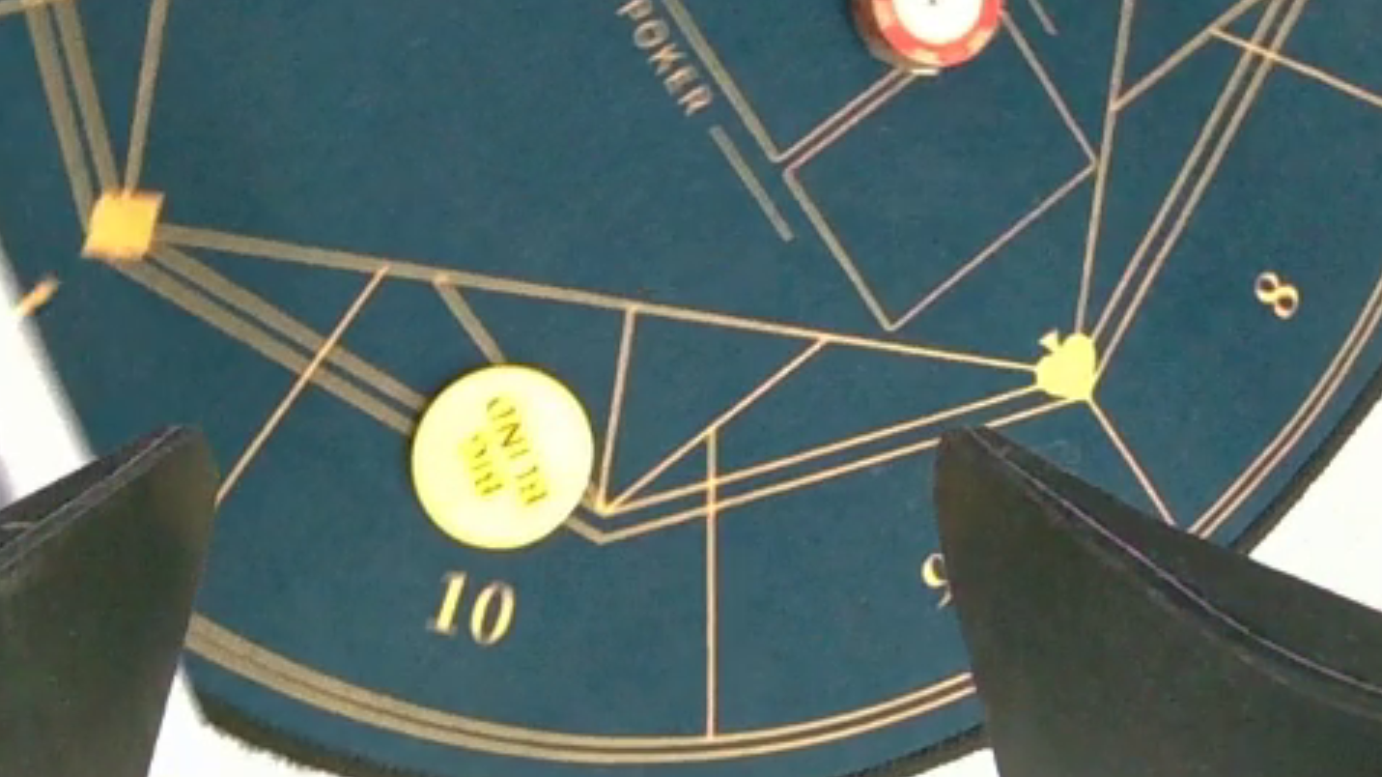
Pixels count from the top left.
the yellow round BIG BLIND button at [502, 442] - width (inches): 2
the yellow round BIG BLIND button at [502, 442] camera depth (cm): 35
